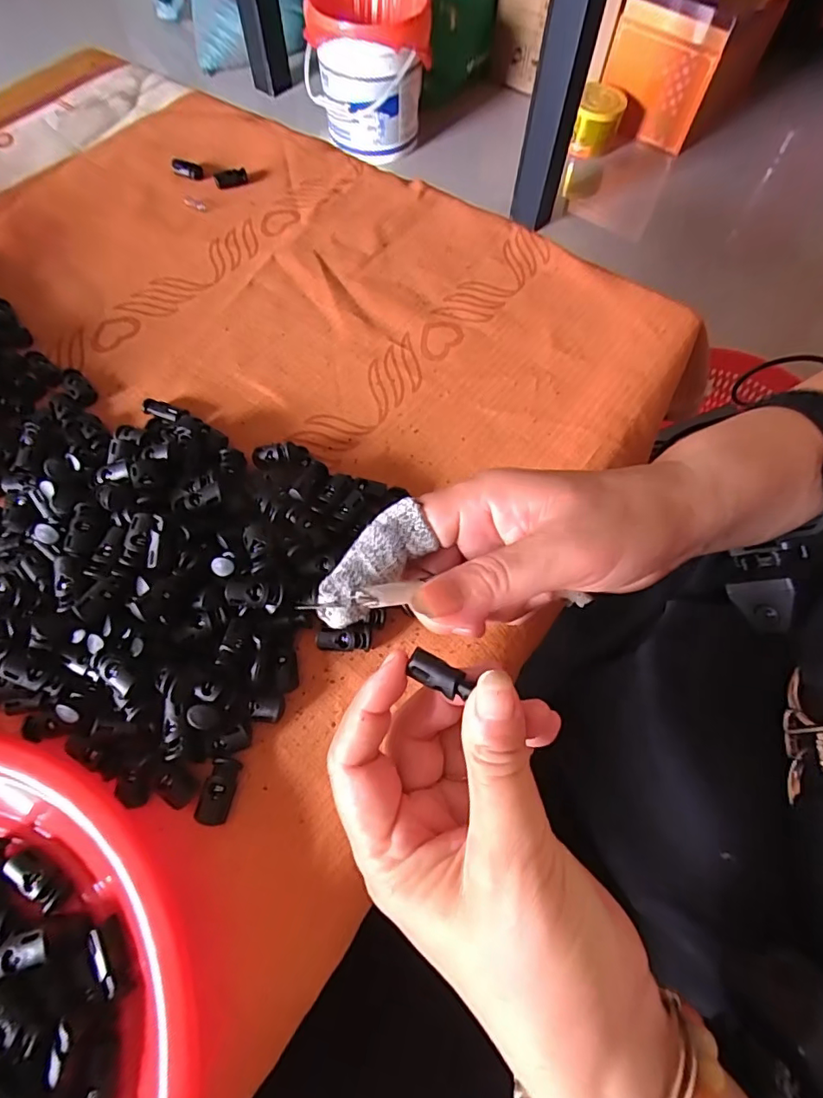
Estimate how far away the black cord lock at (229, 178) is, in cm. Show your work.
Opposite edges: (214, 181), (248, 175)
Physical size ~ 2.8 cm
Size in pixels = sqrt((248 - 214)**2 + (181 - 175)**2) = 35 px
Focal length ~ 510 px
Distance from the camera = focal length * physical size / size in pixels = 510 * 2.8 / 35 = 40.8 cm
